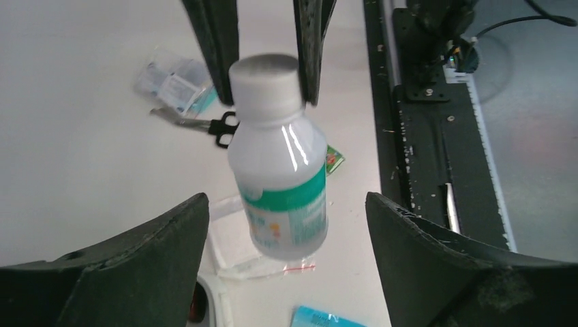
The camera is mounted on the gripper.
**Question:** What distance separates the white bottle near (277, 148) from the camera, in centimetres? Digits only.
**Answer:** 11.8

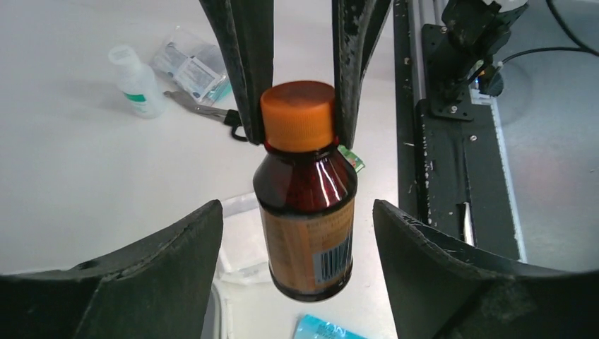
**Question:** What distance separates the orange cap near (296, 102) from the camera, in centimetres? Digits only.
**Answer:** 10.6

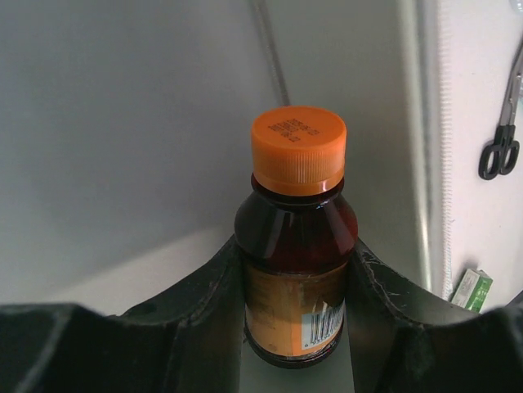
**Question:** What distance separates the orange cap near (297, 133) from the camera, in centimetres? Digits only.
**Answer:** 9.9

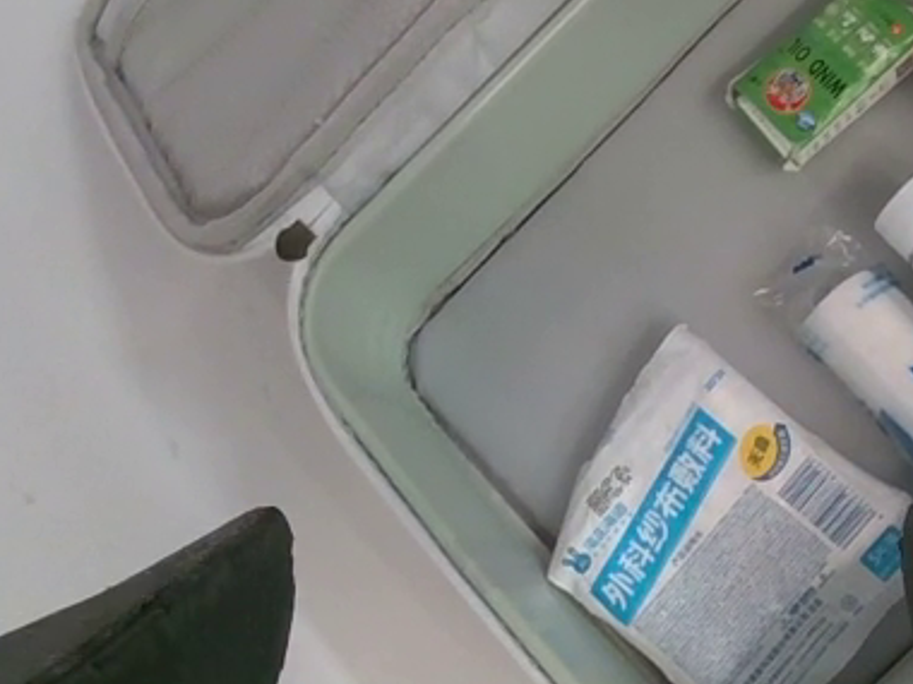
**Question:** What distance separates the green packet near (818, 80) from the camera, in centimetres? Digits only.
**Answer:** 34.4

